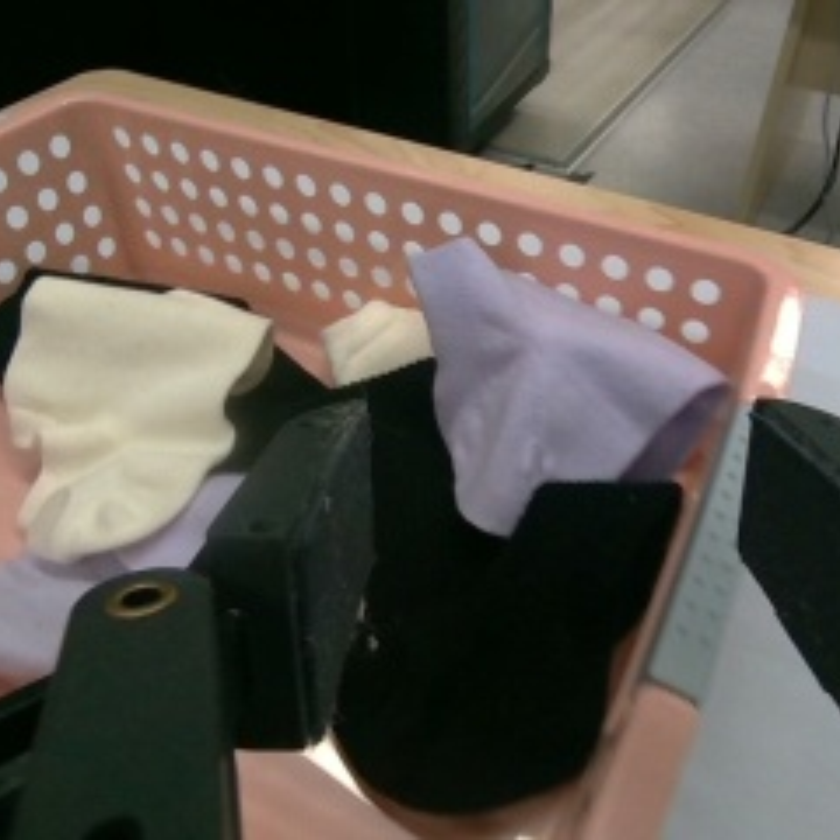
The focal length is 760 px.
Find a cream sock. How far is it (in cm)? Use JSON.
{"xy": [127, 404], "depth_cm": 25.7}
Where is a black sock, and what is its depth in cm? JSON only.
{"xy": [512, 666], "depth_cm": 18.5}
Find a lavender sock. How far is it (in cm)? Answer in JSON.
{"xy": [547, 376], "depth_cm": 21.5}
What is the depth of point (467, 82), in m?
1.524
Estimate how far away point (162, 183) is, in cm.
31.3
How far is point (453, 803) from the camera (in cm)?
17.9
